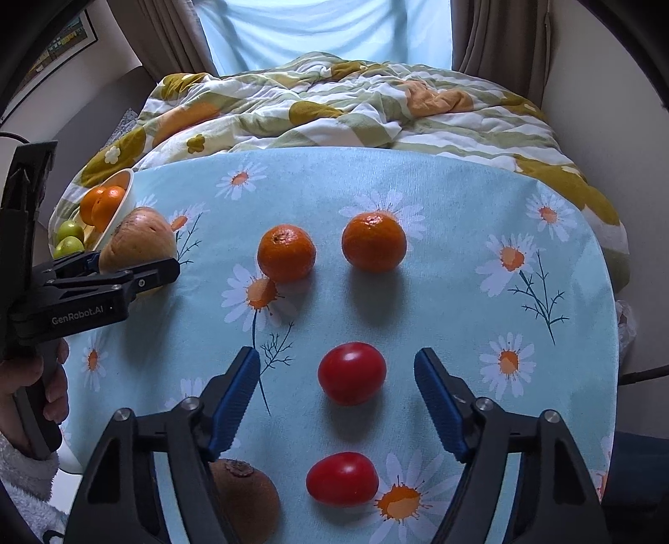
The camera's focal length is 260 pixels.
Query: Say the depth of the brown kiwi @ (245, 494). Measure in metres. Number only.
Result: 0.087
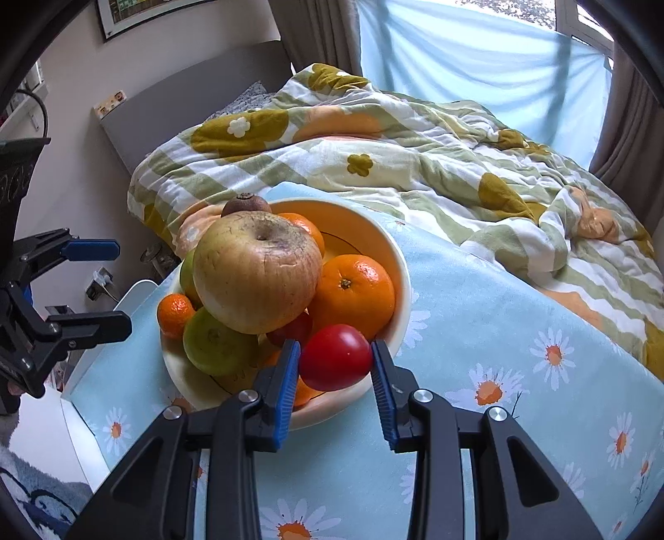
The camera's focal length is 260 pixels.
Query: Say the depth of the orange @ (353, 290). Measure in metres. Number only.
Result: 0.151
